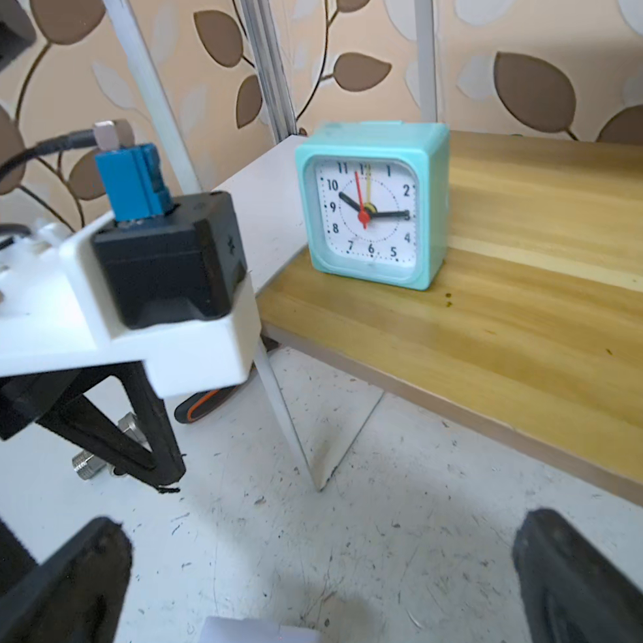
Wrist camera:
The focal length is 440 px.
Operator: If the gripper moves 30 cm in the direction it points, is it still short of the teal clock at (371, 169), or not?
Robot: no
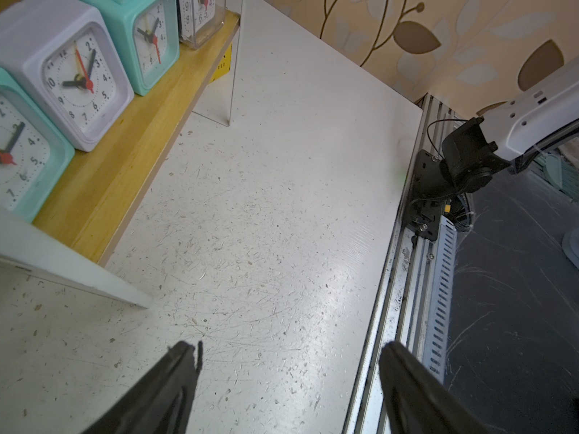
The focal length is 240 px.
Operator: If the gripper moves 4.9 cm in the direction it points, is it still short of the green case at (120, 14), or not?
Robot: yes
